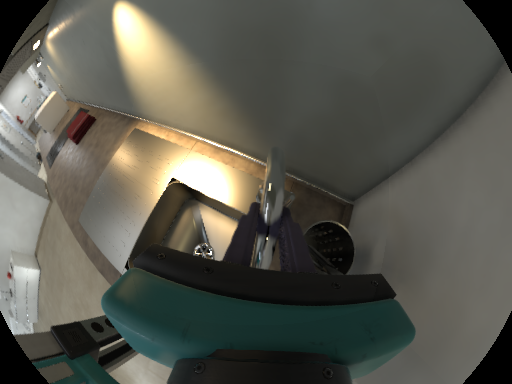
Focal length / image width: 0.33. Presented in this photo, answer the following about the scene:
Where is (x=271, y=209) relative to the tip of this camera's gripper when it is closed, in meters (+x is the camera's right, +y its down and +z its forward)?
(-0.001, -0.009, -0.042)

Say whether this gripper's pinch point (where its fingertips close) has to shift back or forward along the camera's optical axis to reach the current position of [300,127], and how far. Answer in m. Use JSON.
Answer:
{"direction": "forward", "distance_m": 0.120}

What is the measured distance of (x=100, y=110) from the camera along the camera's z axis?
0.674 meters

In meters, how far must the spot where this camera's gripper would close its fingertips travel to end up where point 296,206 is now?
0.290

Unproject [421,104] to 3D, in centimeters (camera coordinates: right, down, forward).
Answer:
(24.5, -13.0, 14.1)

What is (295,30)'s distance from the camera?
15.4 cm

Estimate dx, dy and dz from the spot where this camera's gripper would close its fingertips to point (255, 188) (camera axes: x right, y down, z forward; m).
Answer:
(-0.017, -0.037, 0.286)

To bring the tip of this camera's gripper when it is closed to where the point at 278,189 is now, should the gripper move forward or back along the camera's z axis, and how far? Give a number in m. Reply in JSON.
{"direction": "back", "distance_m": 0.037}

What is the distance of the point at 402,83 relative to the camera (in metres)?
0.138

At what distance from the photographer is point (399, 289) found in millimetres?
152

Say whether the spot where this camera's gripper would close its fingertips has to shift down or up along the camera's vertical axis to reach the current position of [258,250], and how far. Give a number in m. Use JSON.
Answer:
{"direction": "down", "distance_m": 0.034}

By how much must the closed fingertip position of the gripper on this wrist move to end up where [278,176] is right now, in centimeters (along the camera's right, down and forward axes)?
(0.8, -4.3, -3.0)

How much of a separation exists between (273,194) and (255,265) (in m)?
0.082

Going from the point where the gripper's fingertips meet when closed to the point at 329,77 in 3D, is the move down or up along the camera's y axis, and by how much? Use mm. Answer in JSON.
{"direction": "up", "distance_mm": 200}

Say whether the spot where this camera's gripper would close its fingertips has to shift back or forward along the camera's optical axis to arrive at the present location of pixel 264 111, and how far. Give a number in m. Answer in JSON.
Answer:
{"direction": "forward", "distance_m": 0.124}

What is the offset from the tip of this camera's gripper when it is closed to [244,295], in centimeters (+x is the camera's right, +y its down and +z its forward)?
(-2.0, 1.3, -15.0)

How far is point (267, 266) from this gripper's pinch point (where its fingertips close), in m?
0.064

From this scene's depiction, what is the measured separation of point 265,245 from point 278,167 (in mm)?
83

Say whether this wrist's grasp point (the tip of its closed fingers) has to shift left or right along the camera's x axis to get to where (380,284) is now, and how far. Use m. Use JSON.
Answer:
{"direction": "right", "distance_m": 0.048}
